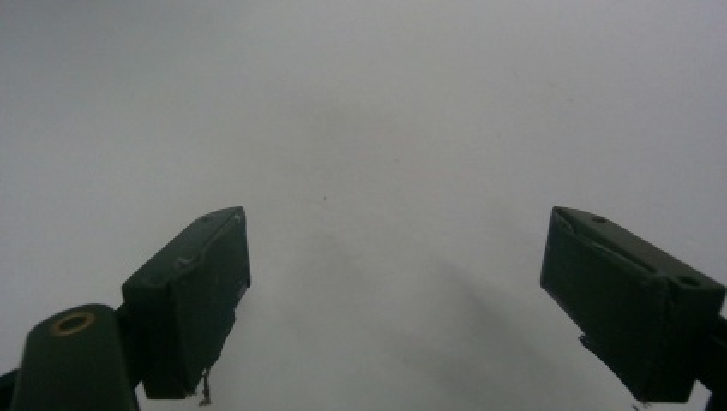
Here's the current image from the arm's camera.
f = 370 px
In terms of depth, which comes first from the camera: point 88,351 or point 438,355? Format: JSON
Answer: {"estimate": "point 88,351"}
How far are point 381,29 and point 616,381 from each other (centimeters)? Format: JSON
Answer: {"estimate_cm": 17.8}
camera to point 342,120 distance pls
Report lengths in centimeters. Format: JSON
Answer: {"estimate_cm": 15.9}
